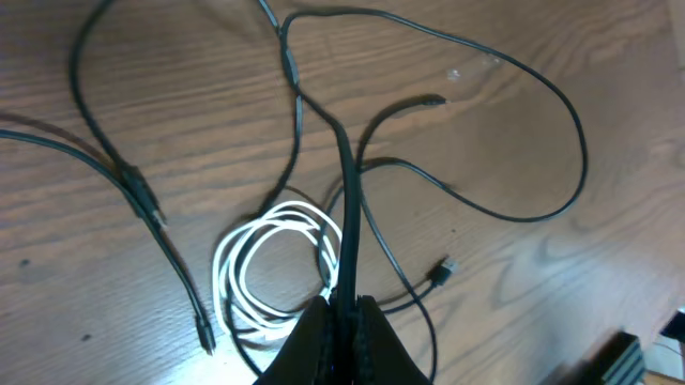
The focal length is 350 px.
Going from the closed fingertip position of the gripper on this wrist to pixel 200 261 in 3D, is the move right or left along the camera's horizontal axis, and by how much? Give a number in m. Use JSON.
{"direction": "left", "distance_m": 0.106}

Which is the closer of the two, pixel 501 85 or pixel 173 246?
pixel 173 246

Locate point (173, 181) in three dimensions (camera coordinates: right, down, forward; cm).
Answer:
(-12.3, -0.8, 24.9)

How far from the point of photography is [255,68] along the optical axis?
0.277m

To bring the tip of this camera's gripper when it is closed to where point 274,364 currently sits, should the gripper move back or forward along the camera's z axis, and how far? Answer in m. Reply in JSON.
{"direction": "back", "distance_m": 0.034}

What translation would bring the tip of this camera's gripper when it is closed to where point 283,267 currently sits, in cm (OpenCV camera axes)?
(-5.0, 2.8, 18.9)

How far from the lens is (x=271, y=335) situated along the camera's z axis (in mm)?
277

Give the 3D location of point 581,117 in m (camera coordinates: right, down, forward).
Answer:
(0.328, -0.105, 0.478)

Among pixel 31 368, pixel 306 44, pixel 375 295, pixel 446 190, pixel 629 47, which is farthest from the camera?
pixel 629 47

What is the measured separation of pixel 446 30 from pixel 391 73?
9.3 centimetres

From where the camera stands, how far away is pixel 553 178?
17.62 inches

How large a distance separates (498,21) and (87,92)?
41.6cm

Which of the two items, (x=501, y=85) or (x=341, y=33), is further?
(x=501, y=85)

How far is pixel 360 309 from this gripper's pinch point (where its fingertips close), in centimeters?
1.5

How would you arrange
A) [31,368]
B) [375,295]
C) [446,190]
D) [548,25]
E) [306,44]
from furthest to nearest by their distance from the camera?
[548,25]
[446,190]
[375,295]
[306,44]
[31,368]

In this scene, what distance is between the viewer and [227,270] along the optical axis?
0.265 meters

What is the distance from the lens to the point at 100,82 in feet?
0.756

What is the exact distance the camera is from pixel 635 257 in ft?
1.757

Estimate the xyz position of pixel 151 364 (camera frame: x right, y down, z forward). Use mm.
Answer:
(-135, 120, 240)

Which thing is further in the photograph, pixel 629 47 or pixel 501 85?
pixel 629 47

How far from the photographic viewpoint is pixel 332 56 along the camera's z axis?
1.011 ft

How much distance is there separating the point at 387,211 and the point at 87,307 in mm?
242

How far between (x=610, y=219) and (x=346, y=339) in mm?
577

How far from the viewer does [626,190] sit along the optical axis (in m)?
0.527

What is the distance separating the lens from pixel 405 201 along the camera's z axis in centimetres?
34.1

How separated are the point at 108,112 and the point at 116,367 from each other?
0.172 meters

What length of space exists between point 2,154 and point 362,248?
25.9 cm
